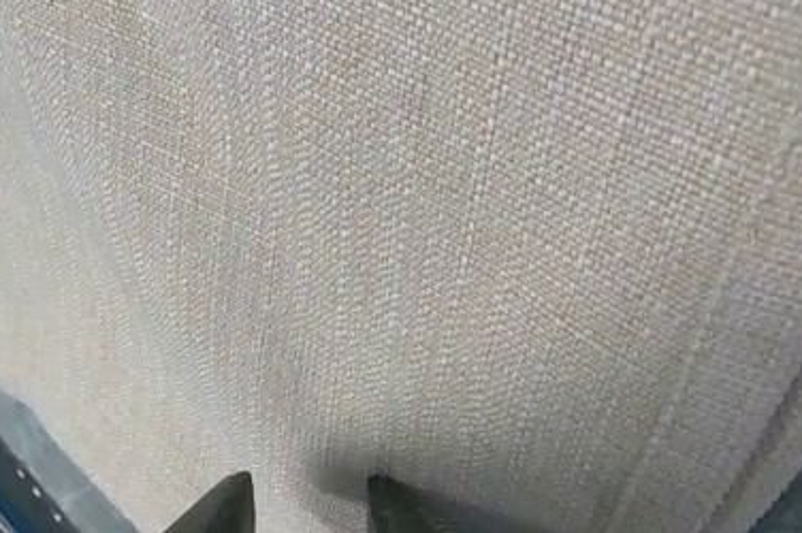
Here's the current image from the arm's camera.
<question>Estimate the distance from the camera to the cloth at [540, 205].
A. 7 in
B. 4 in</question>
<answer>B.</answer>
<question>Should the hand be moved left or right to match up with the cloth?
A. left
B. right</question>
<answer>B.</answer>
